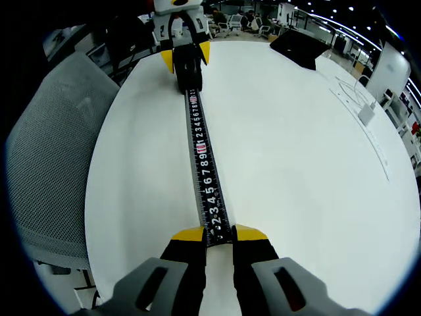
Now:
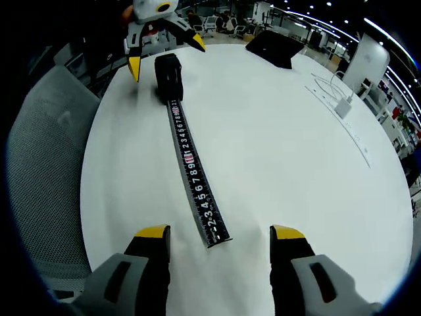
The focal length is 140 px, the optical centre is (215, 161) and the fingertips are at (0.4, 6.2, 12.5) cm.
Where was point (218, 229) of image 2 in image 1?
[222, 228]
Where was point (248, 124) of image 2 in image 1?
[268, 121]
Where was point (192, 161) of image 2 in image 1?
[204, 151]
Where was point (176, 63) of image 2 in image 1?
[196, 54]
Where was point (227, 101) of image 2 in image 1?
[248, 95]
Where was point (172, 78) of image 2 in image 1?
[190, 68]
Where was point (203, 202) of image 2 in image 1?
[210, 196]
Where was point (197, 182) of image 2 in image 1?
[206, 173]
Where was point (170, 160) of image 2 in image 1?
[182, 148]
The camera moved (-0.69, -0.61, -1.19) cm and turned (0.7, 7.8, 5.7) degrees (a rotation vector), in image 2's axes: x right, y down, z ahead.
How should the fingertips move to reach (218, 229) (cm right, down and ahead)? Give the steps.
Same point in image 1: (222, 228)
Lens distortion: small
With the camera's turn undone = (222, 228) rotated by (-0.7, -7.8, -5.7) degrees = (210, 230)
Disparity in x = 210 - 218 = -8 px, too small to triangulate
Depth by eye ≈ 12.5 cm
Right of the camera ≈ 0.2 cm
Down from the camera ≈ 6.6 cm
Offset = (right, down, depth) - fingertips = (0.2, 6.6, 12.5) - (0.4, 6.2, 12.5) = (-0.2, 0.4, 0.0) cm
Between the fingers? yes
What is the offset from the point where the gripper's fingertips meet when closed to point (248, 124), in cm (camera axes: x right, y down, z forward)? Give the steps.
Same point in image 1: (268, 121)
Lens distortion: small
With the camera's turn undone = (268, 121) rotated by (-0.7, -7.8, -5.7) degrees = (243, 120)
Disparity in x = 243 - 248 = -5 px, too small to triangulate
Depth by eye ≈ 21.6 cm
Right of the camera ≈ 5.3 cm
Down from the camera ≈ -6.0 cm
Offset = (right, down, depth) - fingertips = (5.3, -6.0, 21.6) - (0.4, 6.2, 12.5) = (4.9, -12.2, 9.1) cm
Between the fingers? no
